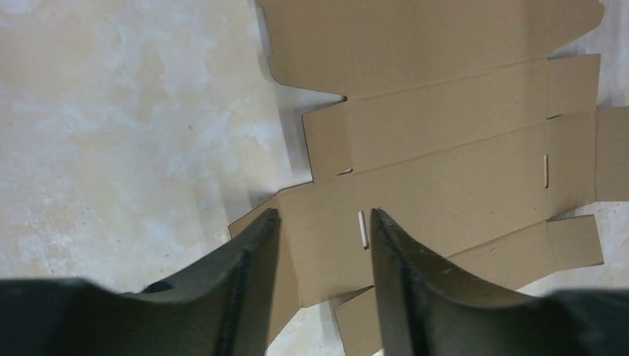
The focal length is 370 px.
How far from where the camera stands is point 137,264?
0.222 metres

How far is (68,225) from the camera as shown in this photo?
20.7 centimetres

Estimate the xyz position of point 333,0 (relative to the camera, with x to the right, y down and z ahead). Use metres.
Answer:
(0.012, -0.110, 0.222)

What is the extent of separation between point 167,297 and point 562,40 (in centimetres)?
33.4

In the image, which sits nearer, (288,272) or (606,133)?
(288,272)

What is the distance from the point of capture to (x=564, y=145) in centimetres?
30.4

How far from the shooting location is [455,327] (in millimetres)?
51

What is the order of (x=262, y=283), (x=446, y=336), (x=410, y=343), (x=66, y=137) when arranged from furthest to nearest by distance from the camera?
(x=66, y=137), (x=262, y=283), (x=410, y=343), (x=446, y=336)

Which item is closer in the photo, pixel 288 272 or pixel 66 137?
pixel 66 137

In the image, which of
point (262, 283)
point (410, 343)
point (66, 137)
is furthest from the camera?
point (66, 137)

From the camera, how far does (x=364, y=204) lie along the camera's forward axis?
0.259 metres

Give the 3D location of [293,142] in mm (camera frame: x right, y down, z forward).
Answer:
(-13, -23, 235)

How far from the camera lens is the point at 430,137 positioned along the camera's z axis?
26.3 centimetres

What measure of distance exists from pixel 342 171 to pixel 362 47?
82 millimetres

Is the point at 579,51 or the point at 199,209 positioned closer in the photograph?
the point at 199,209

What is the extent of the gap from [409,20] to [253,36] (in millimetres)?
105

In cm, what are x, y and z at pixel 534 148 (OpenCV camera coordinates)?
(18.2, -2.5, 29.5)

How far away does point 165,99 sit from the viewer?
20.8cm

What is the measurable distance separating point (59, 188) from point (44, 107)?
44mm

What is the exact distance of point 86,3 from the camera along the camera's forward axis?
187mm

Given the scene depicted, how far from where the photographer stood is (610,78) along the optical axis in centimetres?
30.6

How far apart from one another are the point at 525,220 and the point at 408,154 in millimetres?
135

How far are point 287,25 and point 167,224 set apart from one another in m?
0.140
